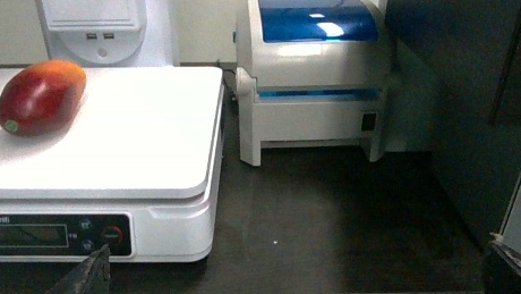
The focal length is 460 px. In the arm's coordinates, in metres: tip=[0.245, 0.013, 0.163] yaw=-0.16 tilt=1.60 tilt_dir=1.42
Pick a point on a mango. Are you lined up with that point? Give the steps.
Mango: at (40, 97)
Where the gripper would land if it went straight down: below the picture
Gap right in the picture ≈ -0.194 m
Gap up in the picture ≈ 0.293 m
Picture right, in the arm's axes = (cos(yaw), sin(yaw)) = (cos(-0.16), sin(-0.16)) = (0.987, -0.159)
Picture up, in the arm's axes = (-sin(yaw), cos(yaw)) = (0.159, 0.987)
Move = gap right · picture right + gap up · picture up = -0.194 · (0.987, -0.159) + 0.293 · (0.159, 0.987) = (-0.145, 0.320) m
Goal = tip + move = (0.245, 0.013) + (-0.145, 0.320) = (0.100, 0.333) m
Distance to move = √((-0.145)² + 0.320²) = 0.351 m
Lined up (within 0.02 m)? 0.351 ≥ 0.02, so no
